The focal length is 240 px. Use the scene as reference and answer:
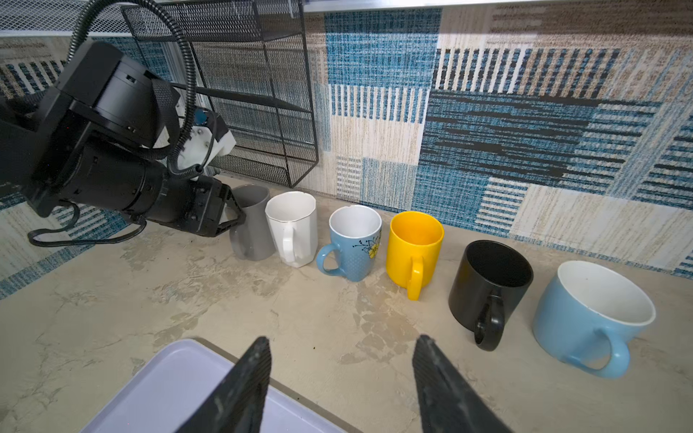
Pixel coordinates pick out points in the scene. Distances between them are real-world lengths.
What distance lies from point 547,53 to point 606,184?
0.773 ft

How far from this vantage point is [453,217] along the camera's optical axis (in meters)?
0.562

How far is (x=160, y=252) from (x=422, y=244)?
1.683 ft

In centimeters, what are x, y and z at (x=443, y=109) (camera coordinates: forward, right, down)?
(46.8, 19.4, -18.8)

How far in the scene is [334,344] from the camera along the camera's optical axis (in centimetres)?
34.1

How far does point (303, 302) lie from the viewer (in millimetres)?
396

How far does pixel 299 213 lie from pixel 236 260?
15.3 centimetres

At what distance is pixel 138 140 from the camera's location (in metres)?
0.219

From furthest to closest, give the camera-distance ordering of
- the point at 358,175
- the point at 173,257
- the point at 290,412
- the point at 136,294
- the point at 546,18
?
the point at 358,175 → the point at 173,257 → the point at 136,294 → the point at 546,18 → the point at 290,412

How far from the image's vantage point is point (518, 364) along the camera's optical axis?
31.6 centimetres

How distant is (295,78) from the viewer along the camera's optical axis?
552 millimetres

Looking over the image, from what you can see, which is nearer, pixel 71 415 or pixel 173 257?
pixel 71 415

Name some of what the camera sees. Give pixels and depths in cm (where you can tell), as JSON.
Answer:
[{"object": "blue flowered mug", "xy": [354, 243], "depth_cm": 36.0}, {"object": "yellow mug", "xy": [412, 243]}, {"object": "black mug", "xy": [487, 284], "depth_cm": 30.1}, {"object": "pale blue mug", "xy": [589, 311], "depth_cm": 25.8}]

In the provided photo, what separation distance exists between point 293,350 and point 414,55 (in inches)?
19.61

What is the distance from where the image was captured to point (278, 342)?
0.345 m

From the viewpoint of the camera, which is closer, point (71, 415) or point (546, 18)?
point (71, 415)

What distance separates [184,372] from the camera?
315mm

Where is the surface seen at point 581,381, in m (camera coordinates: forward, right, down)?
(0.299, 0.294, 0.192)
